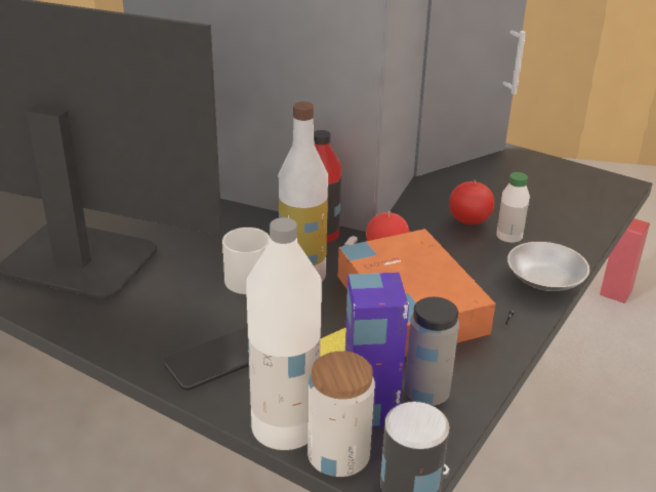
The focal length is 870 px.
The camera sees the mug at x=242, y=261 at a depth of 1.35 metres.
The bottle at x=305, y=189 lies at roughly 1.30 metres from the camera.
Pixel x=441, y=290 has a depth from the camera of 1.30 metres.
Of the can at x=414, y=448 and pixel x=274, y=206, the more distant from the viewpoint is pixel x=274, y=206.
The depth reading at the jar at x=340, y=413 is 1.00 metres.
